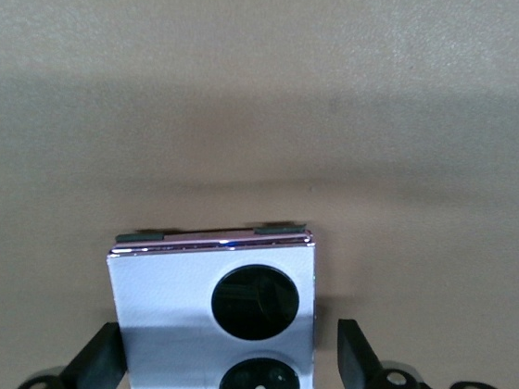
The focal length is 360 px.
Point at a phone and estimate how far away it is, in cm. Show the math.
Location: (214, 306)
Edges: (118, 318), (313, 318)
Size in the image = 313 − 118 = 195 px
Real size ≈ 7.3 cm
Depth = focal length × real size / size in the image = 360 × 7.3 / 195 = 13.5 cm
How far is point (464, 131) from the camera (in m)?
0.13
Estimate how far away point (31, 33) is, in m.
0.12
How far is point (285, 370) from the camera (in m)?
0.14
